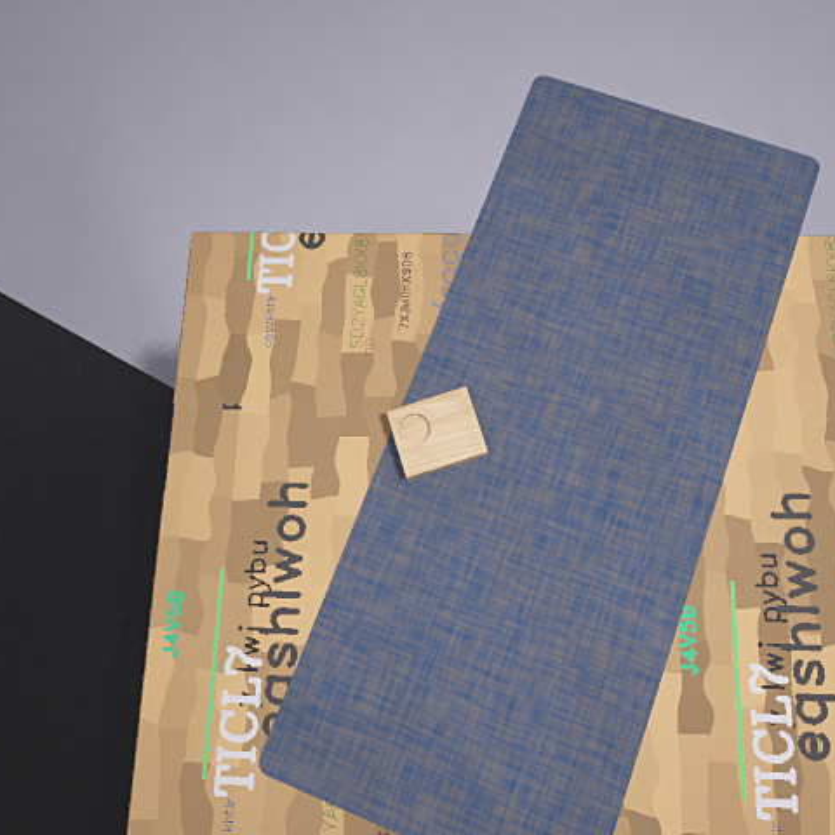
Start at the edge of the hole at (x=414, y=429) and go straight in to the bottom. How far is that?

6 mm.

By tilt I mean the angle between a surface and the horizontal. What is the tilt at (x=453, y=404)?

0 degrees.

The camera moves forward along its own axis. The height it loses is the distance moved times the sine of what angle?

77 degrees.

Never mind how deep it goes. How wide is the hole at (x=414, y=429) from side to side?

24 mm.

